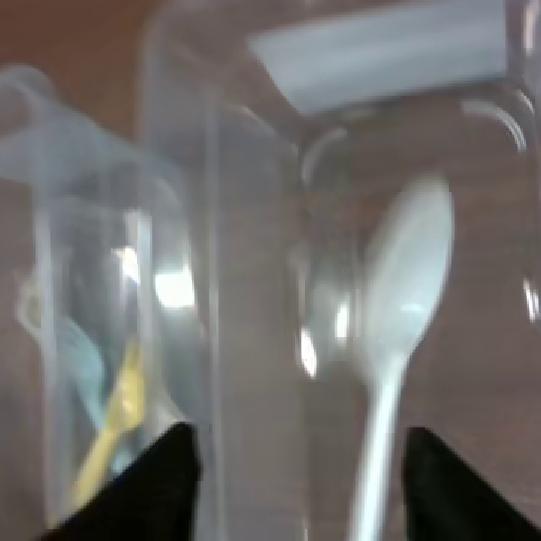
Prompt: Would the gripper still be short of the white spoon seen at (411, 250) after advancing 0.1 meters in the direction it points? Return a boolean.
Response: true

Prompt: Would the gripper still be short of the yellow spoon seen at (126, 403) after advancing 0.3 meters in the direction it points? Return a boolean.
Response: false

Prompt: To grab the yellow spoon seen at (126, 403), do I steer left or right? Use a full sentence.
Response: The side of the gripper that the yellow spoon seen at (126, 403) is on is the left.

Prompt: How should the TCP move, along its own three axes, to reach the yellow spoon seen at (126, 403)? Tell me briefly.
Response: It's 0.100 meters left, 0.114 meters down and 0.148 meters forward.

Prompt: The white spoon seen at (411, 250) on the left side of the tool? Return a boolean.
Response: false

